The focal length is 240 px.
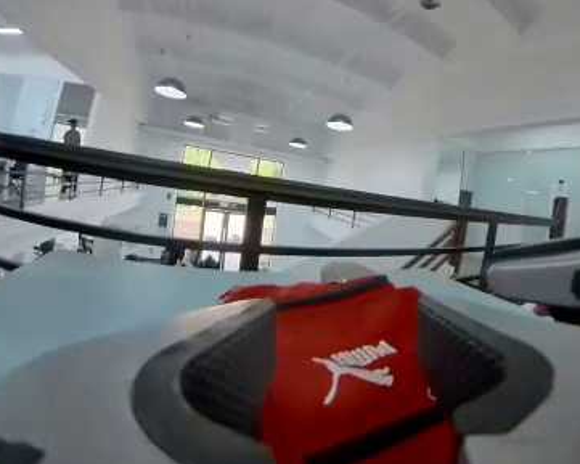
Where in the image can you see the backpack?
(365, 410)

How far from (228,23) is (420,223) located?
4679 millimetres

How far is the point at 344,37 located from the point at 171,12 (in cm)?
316.6

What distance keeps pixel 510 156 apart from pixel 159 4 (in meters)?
7.247

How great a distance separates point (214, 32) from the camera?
360.7cm

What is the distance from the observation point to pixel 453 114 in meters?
3.008

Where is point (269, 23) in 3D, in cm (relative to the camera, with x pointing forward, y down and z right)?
(327.8, -354.7, -54.2)

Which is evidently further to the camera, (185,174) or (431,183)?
(431,183)

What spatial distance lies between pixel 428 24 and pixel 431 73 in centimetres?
112.3

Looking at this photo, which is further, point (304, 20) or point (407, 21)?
point (304, 20)

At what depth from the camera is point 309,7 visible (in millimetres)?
2690

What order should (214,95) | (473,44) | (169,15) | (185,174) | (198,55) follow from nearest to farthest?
(185,174) → (473,44) → (169,15) → (198,55) → (214,95)

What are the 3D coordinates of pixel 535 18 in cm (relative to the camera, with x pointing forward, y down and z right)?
(127.0, -258.6, 303.5)

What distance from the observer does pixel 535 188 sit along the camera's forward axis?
117.38 inches

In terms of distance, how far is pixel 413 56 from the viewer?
10.760 ft

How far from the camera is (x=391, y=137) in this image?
4.536 meters

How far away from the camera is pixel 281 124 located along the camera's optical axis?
6681 millimetres

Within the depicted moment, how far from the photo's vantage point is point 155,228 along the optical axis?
298.46 inches
